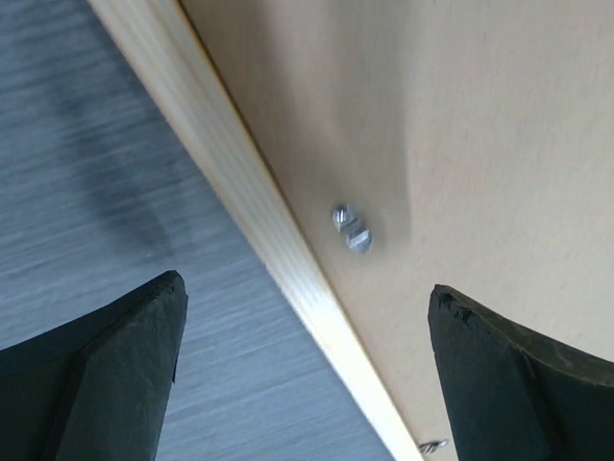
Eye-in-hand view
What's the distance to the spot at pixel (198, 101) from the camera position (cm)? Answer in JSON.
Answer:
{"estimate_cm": 12.1}
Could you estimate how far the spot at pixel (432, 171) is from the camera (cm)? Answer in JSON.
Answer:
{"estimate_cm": 15.8}
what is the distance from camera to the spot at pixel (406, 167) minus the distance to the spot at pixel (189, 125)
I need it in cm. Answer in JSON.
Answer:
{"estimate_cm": 3.0}
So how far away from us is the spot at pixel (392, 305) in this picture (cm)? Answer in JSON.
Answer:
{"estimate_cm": 20.1}
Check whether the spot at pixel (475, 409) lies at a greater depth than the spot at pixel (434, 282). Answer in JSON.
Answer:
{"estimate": false}
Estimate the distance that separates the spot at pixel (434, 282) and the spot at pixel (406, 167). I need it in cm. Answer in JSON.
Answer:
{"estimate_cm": 6.6}
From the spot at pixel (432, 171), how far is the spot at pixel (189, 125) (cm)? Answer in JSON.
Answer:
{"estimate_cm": 8.4}
